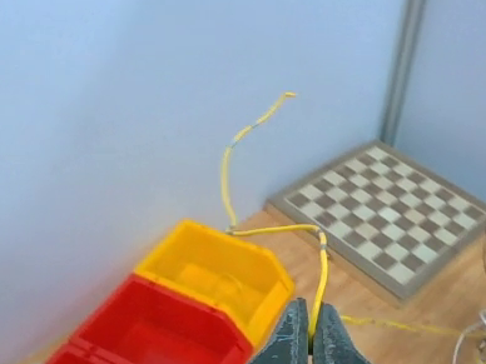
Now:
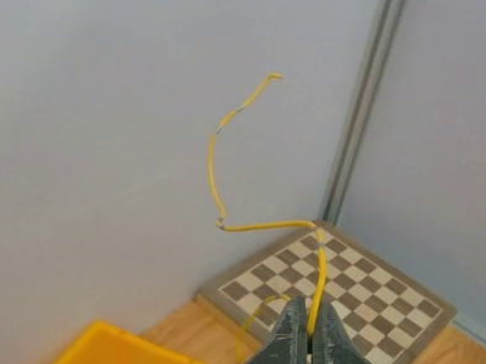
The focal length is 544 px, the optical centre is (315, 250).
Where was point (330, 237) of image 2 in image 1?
[384, 154]
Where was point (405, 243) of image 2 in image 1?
[455, 157]
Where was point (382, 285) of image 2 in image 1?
[431, 194]
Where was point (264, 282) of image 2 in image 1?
[324, 192]
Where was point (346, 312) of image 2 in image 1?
[396, 216]
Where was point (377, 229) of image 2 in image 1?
[430, 146]
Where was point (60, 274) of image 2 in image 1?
[155, 176]
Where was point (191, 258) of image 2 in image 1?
[259, 170]
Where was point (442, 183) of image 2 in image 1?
out of view
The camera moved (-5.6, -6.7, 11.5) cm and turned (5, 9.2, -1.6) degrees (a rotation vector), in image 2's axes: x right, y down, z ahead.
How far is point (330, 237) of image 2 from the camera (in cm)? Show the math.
Match in image 1: (384, 154)
Lens distortion: small
Without the rotation = (384, 154) rotated by (-5, -9.2, 1.6) degrees = (298, 204)
Shift in y = 204 - 237 = -33 px
Pixels from centre = 204 - 250 = -46 px
Depth = (focal length * move down - pixels from centre * move ahead) / shift = (544 * (-6.7) - (-46) * 11.5) / (-33) = (-3644.8 - (-529)) / (-33) = -3115.8 / (-33) = 94.4 cm
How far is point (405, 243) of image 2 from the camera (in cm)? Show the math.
Match in image 1: (455, 157)
Lens distortion: small
Without the rotation = (455, 157) rotated by (-5, -9.2, 1.6) degrees = (366, 210)
Shift in x = 366 - 405 = -39 px
Pixels from centre = 366 - 315 = 51 px
Depth = (focal length * move right - pixels from centre * move ahead) / shift = (544 * (-5.6) - 51 * 11.5) / (-39) = (-3046.4 - 586.5) / (-39) = -3632.9 / (-39) = 93.2 cm
